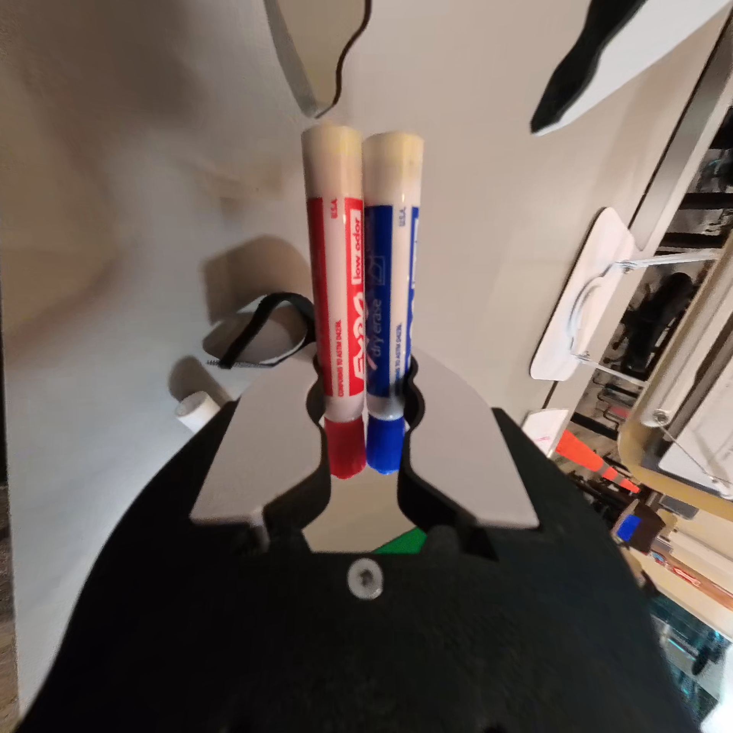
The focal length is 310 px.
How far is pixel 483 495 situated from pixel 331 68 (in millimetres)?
115

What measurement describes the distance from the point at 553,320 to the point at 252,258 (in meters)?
0.382

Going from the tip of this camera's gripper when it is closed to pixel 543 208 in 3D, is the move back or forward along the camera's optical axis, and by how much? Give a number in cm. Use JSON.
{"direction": "forward", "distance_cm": 15.3}

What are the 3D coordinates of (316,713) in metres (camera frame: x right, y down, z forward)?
(-0.006, 0.043, 0.038)

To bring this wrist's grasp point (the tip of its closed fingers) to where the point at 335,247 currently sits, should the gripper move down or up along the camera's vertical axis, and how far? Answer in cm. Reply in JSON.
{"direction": "up", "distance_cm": 3.0}

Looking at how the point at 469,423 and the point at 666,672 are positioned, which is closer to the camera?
the point at 666,672

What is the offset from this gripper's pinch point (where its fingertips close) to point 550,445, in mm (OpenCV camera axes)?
(365, 164, 464)

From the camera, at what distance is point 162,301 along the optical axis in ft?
0.481

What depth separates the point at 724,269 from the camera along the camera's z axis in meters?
0.279

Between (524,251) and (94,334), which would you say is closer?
(94,334)

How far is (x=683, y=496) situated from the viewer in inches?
12.34

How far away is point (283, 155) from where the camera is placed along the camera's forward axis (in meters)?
0.153

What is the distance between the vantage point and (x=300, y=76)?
0.286 feet

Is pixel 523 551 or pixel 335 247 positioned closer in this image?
pixel 523 551

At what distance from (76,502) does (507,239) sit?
357 millimetres

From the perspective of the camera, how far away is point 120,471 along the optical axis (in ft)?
0.537

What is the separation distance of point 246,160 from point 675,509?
18.250 ft

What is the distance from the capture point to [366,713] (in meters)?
0.038

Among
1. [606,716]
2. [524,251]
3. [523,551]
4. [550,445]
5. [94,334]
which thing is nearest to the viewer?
[606,716]

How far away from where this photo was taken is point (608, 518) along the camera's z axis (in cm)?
372.7

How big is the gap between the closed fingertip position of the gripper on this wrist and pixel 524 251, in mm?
250

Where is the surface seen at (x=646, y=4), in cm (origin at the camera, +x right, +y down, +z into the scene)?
(6.5, -8.4, 7.1)

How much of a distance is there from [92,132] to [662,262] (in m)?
0.540

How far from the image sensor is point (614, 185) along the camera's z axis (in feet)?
1.189

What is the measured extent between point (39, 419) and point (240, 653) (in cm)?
15.9

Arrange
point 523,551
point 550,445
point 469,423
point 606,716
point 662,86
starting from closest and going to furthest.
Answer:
point 606,716 < point 523,551 < point 469,423 < point 662,86 < point 550,445

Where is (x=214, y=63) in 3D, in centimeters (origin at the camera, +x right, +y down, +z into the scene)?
(-6.2, -12.4, 12.6)
